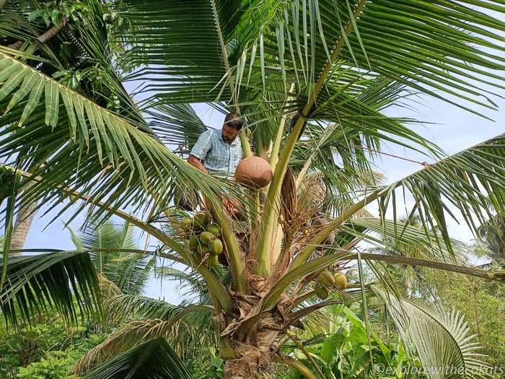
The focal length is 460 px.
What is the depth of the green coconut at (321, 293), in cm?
271.0
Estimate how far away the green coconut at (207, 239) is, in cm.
243.8
